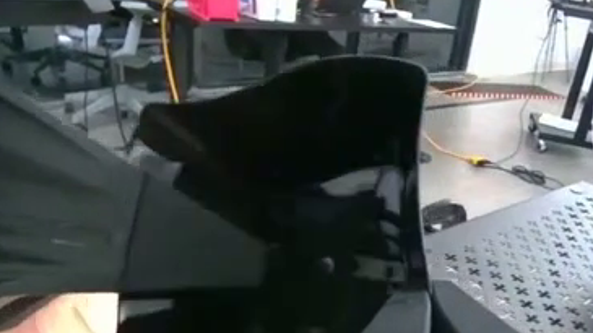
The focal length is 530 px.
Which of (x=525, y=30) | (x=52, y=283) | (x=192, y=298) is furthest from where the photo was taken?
(x=525, y=30)

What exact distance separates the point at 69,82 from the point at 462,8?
10.090 ft

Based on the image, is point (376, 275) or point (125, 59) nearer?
point (376, 275)

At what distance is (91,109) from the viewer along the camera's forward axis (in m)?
3.096

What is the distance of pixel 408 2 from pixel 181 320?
4073 mm

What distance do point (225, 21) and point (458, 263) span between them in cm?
199.2

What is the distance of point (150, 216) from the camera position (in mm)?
131

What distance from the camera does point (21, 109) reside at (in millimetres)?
120

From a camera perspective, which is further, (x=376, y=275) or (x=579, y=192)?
(x=579, y=192)

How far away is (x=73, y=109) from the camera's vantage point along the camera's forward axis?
3.094m

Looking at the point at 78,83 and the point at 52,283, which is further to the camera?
the point at 78,83

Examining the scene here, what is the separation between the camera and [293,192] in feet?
0.474

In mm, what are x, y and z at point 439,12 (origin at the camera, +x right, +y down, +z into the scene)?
(1178, -1261, 4296)

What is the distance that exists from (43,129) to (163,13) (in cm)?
234.7

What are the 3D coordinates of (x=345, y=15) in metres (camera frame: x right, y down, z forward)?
(0.262, -0.768, 2.770)

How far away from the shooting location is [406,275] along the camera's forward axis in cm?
12.2

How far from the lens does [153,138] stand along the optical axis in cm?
15.3

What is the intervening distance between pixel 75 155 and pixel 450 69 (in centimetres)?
494.8

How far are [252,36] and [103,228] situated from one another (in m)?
3.090

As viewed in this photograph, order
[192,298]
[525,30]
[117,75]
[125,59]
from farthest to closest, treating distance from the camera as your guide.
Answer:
[525,30] > [117,75] > [125,59] > [192,298]

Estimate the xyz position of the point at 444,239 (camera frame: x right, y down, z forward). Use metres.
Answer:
(0.080, 0.040, 0.276)

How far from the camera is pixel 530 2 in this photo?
14.079 feet

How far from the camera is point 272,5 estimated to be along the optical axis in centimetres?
227.7
